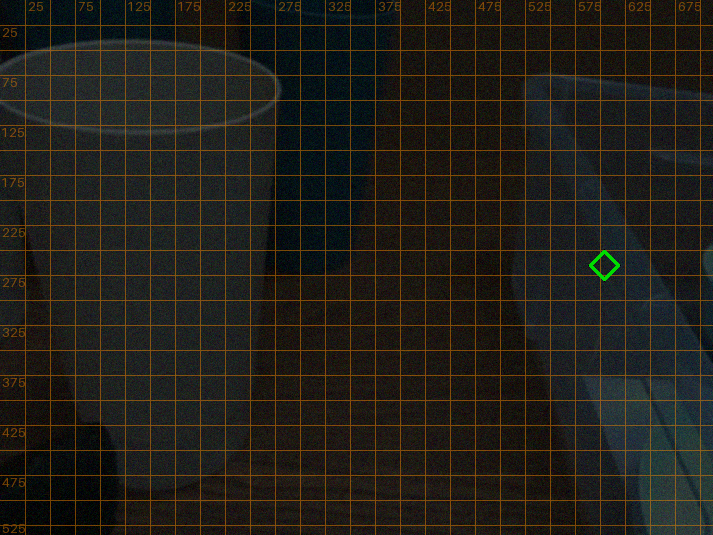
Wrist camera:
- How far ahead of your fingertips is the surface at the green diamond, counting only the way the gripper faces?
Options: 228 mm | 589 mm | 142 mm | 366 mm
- 142 mm
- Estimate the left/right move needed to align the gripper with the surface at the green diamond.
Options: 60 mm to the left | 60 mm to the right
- 60 mm to the right
